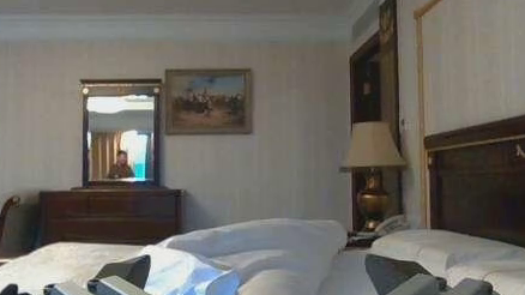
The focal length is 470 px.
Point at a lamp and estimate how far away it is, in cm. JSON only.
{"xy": [373, 150], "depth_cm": 293.1}
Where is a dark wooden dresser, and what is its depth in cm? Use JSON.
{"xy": [109, 215], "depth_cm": 376.3}
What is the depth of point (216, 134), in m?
4.309
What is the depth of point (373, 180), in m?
3.053
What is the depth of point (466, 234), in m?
2.247
